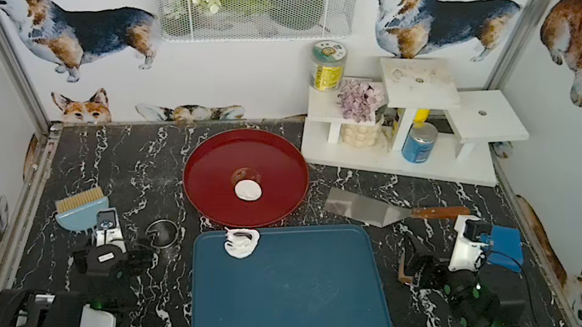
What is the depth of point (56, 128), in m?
1.252
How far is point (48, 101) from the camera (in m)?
1.215
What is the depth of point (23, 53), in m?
1.091
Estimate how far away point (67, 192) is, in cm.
109.9
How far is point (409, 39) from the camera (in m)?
1.100
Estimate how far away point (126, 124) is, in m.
1.251
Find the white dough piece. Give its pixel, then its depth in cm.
(240, 243), 98.3 cm
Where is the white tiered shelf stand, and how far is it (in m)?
(416, 121), 1.082 m
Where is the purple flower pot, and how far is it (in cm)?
(363, 103), 96.6 cm
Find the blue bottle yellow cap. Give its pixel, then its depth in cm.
(419, 142), 108.2 cm
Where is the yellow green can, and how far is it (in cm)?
(328, 59), 103.2 cm
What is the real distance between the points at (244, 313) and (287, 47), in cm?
61.4
